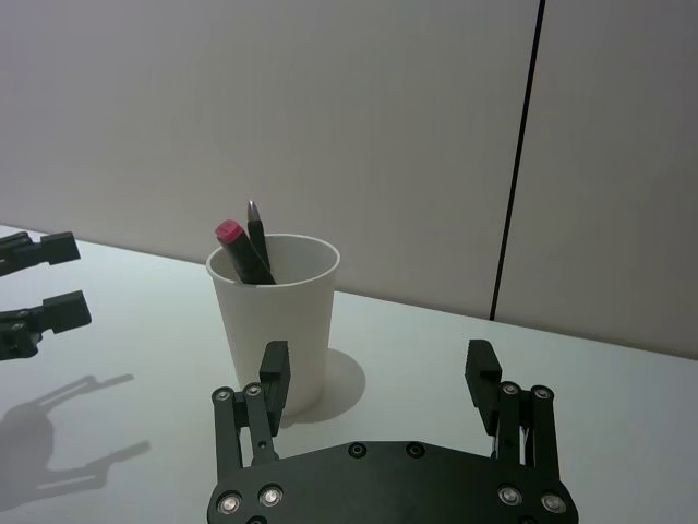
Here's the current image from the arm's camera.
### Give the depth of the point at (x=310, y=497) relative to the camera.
Its depth is about 11.3cm.

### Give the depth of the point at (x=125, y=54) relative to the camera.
Its depth is about 47.3cm.

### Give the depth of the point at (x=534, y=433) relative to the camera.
Its depth is about 13.8cm.

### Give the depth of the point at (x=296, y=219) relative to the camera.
Its depth is about 48.0cm.

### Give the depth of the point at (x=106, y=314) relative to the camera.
Its depth is about 43.2cm.

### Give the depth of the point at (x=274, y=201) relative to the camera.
Its depth is about 48.1cm.

